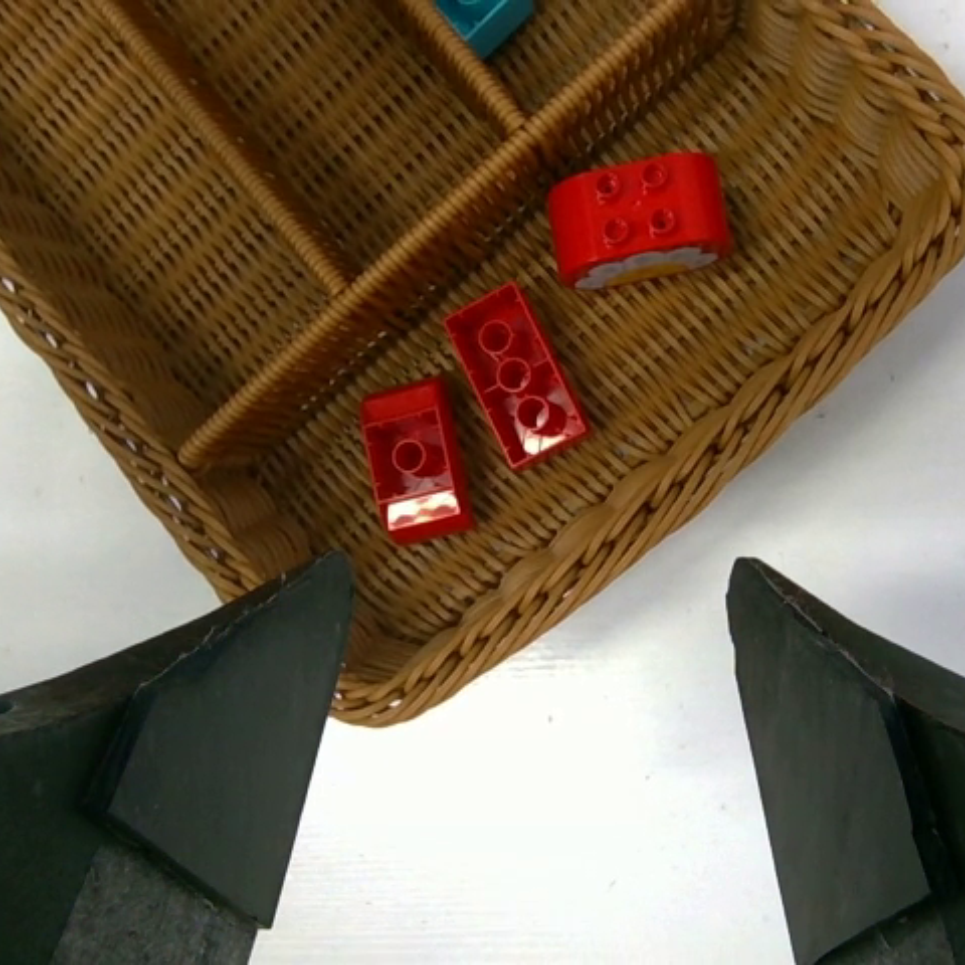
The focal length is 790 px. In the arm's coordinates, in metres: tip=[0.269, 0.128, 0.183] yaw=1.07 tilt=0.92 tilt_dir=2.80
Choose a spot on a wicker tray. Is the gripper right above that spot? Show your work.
Wicker tray: pixel (230, 206)
Going straight down, the gripper lands at: (622, 543)
Gap right in the image: about -0.173 m
Gap up in the image: about 0.140 m
Image right, in the arm's axes = (cos(yaw), sin(yaw)) = (cos(1.07), sin(1.07)) = (0.480, 0.877)
Image up, in the arm's axes = (-sin(yaw), cos(yaw)) = (-0.877, 0.480)
Move = gap right * image right + gap up * image up = -0.173 * (0.480, 0.877) + 0.140 * (-0.877, 0.480) = (-0.206, -0.085) m
Goal = tip + move = (0.269, 0.128) + (-0.206, -0.085) = (0.063, 0.043) m
Length of the move = sqrt((-0.206)^2 + (-0.085)^2) = 0.223 m
Lined up (within 0.02 m)? 0.223 >= 0.02, so no
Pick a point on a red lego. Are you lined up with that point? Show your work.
Red lego: pixel (644, 220)
Going straight down, the gripper lands at: (622, 543)
Gap right in the image: about 0.006 m
Gap up in the image: about 0.109 m
Image right, in the arm's axes = (cos(yaw), sin(yaw)) = (cos(1.07), sin(1.07)) = (0.480, 0.877)
Image up, in the arm's axes = (-sin(yaw), cos(yaw)) = (-0.877, 0.480)
Move = gap right * image right + gap up * image up = 0.006 * (0.480, 0.877) + 0.109 * (-0.877, 0.480) = (-0.093, 0.058) m
Goal = tip + move = (0.269, 0.128) + (-0.093, 0.058) = (0.176, 0.186) m
Length of the move = sqrt((-0.093)^2 + 0.058^2) = 0.110 m
Lined up (within 0.02 m)? 0.110 >= 0.02, so no
